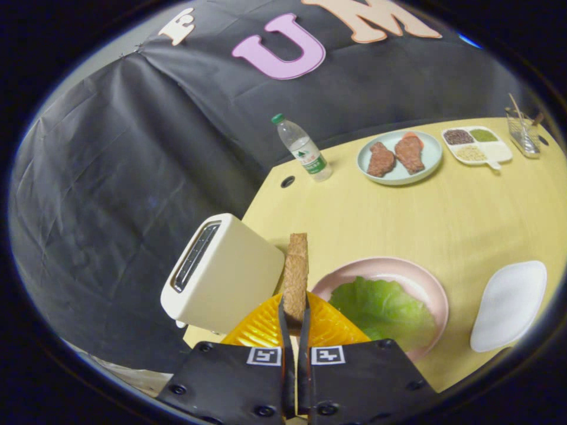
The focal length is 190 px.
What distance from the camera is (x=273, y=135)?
2.331 ft

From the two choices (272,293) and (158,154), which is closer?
(272,293)

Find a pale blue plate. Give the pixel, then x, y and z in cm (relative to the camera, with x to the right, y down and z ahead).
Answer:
(429,159), at (30.3, -13.3, 30.9)

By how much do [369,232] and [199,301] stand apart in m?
0.294

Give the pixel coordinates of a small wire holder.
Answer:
(523, 134)

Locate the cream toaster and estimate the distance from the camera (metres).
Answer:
(221, 274), 0.254 metres

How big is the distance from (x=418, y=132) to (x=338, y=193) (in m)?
0.280

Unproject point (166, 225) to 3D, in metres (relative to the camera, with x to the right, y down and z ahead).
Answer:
(-0.433, 0.051, 0.619)

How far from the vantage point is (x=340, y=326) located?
0.086 meters

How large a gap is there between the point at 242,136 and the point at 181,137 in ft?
0.851

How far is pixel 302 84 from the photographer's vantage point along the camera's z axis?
49.1 cm

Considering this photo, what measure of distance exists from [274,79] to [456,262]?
718 mm

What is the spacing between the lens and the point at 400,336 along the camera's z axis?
0.479 feet

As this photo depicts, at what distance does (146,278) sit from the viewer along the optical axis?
536 millimetres

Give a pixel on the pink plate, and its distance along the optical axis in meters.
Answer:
(416, 280), 0.188 meters

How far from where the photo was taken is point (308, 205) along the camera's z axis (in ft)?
1.531

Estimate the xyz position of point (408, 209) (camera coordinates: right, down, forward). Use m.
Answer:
(0.214, -0.009, 0.284)

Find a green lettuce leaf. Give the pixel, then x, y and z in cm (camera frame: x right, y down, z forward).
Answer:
[383, 310], at (11.9, 13.5, 18.2)

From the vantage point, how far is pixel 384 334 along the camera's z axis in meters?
0.159

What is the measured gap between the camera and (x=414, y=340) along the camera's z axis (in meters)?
0.131

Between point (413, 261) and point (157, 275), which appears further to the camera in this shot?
point (157, 275)

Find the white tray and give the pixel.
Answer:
(507, 304)

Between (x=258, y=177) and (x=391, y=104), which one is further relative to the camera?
(x=258, y=177)
